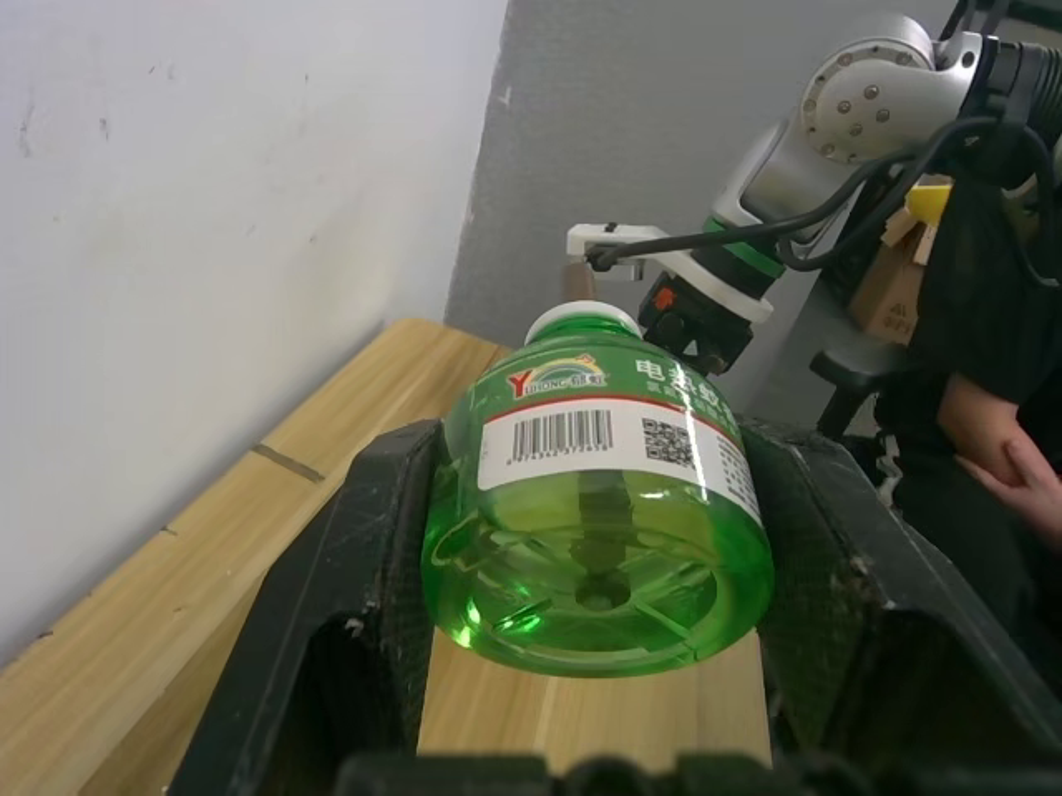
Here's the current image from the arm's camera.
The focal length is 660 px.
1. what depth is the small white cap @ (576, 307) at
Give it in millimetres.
110 millimetres
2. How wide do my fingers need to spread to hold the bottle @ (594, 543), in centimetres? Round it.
4 centimetres
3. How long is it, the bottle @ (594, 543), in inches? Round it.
2 inches
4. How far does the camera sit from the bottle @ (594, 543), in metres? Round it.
0.07 metres
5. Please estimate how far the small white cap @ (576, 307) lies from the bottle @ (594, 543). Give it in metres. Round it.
0.05 metres
